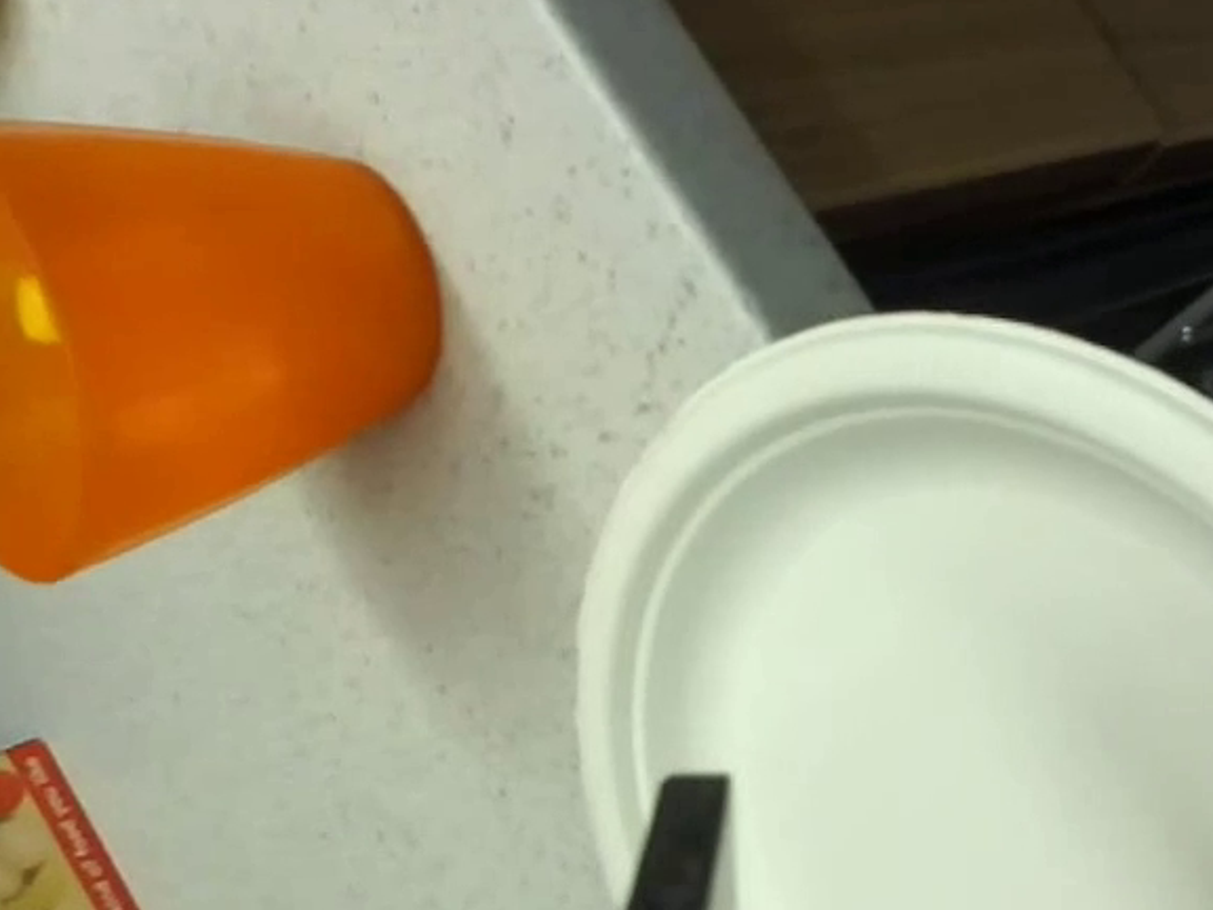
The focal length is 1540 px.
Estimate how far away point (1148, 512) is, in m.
0.199
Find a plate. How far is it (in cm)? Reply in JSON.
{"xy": [1144, 866], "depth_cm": 23.2}
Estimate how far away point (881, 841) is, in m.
0.269
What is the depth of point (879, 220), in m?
0.317
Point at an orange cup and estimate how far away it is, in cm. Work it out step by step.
Pixel: (152, 298)
Edges: (73, 127), (235, 495)
Size in pixels = √((235 - 73)² + (495 - 127)²) = 402 px
True size ≈ 6.5 cm
Depth = focal length × true size / size in pixels = 1540 × 6.5 / 402 = 24.9 cm
